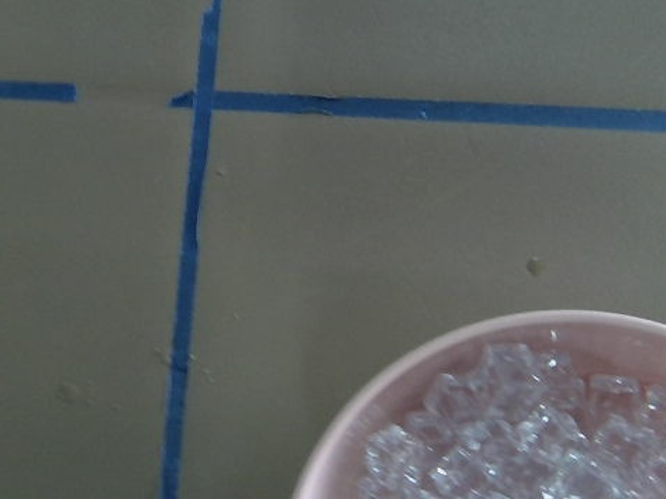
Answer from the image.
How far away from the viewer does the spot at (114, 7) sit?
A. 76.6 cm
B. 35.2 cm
B
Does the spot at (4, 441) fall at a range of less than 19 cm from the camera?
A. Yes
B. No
B
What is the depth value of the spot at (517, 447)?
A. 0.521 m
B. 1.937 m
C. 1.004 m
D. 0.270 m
D
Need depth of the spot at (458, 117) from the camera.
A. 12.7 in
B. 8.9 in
A
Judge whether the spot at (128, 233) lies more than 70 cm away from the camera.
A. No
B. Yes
A
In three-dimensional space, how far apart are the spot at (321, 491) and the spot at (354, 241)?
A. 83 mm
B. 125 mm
B
